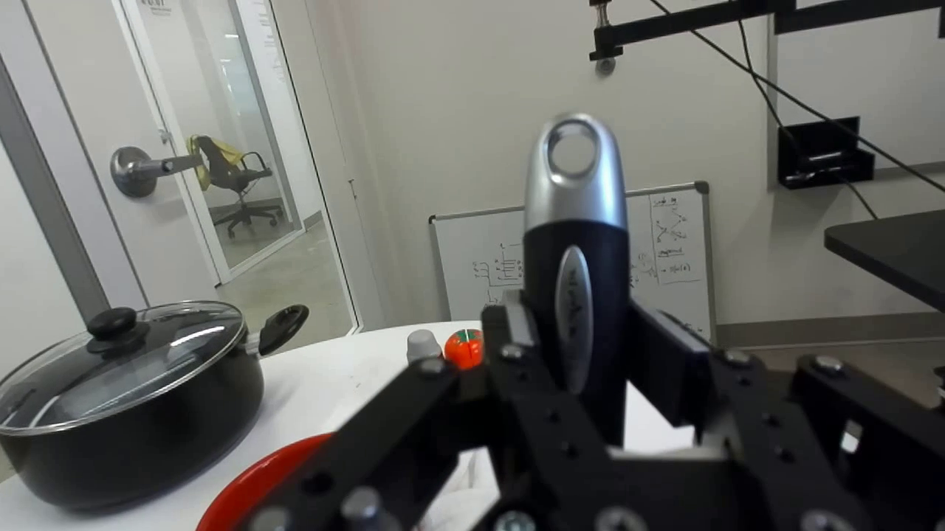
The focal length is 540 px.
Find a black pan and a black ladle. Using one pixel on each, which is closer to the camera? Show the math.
Black pan: pixel (148, 435), depth ≈ 48.2 cm
Black ladle: pixel (575, 295), depth ≈ 14.9 cm
Compare the depths: 14.9 < 48.2
Answer: black ladle
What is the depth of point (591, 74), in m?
1.759
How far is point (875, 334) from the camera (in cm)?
199.6
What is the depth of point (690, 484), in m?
0.091
